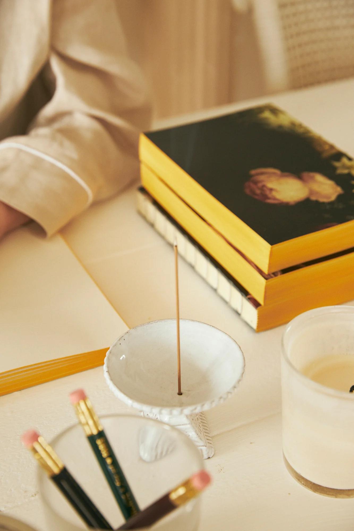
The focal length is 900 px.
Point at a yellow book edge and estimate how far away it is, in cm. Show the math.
Location: (204, 234)
Opposite edges: (140, 167), (263, 292)
Span in the image = √((263 − 140)² + (292 − 167)²) = 175 px
Real span ≈ 15.2 cm
Depth = focal length × real span / span in the image = 900 × 15.2 / 175 = 78.2 cm
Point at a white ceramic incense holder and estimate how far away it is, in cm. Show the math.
Location: (158, 373)
Opposite edges: (106, 355), (234, 389)
Span in the image = √((234 − 106)² + (389 − 355)²) = 132 px
Real span ≈ 8.9 cm
Depth = focal length × real span / span in the image = 900 × 8.9 / 132 = 60.7 cm
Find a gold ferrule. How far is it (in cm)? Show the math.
Location: (47, 457)
Opposite edges: (35, 441), (58, 473)
Span in the image = √((58 − 35)² + (473 − 441)²) = 39 px
Real span ≈ 2.1 cm
Depth = focal length × real span / span in the image = 900 × 2.1 / 39 = 48.5 cm
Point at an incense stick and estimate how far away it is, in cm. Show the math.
Location: (177, 312)
Opposite edges: (175, 239), (179, 393)
Span in the image = √((179 − 175)² + (393 − 239)²) = 154 px
Real span ≈ 10.2 cm
Depth = focal length × real span / span in the image = 900 × 10.2 / 154 = 59.6 cm
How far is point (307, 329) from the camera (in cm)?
60.6
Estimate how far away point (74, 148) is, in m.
0.887
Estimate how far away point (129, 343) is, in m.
0.610
